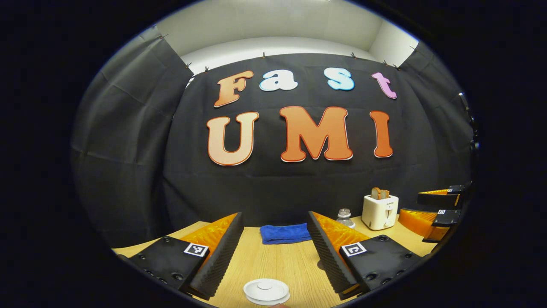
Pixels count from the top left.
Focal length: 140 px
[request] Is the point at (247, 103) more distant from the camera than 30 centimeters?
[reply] yes
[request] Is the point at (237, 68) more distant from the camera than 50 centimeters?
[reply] yes
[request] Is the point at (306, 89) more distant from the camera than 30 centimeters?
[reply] yes
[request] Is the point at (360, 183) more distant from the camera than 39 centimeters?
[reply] yes
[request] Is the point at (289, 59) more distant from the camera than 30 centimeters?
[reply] yes
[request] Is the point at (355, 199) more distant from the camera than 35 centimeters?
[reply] yes
